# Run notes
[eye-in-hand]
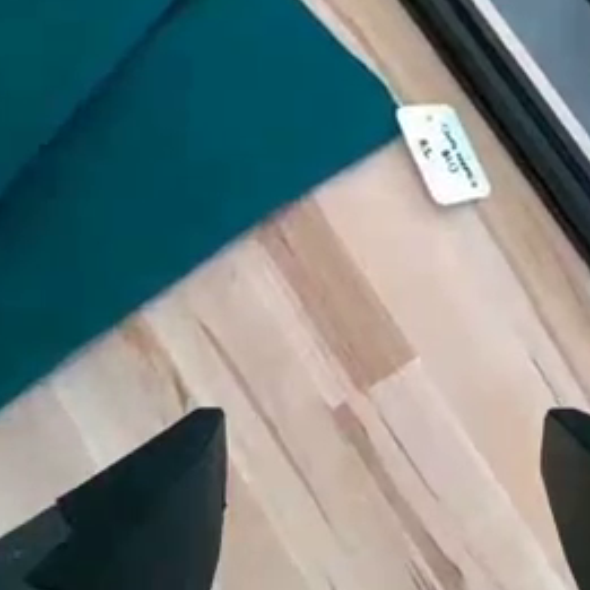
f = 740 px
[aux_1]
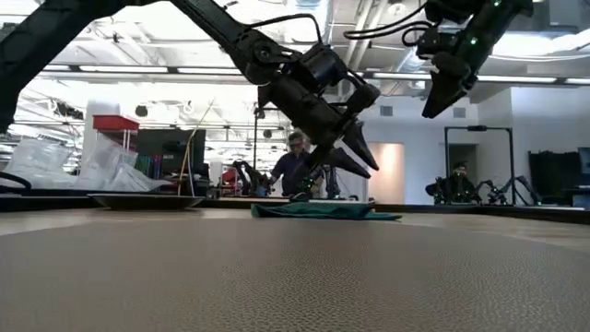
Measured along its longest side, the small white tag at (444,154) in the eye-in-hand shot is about 2.0in.
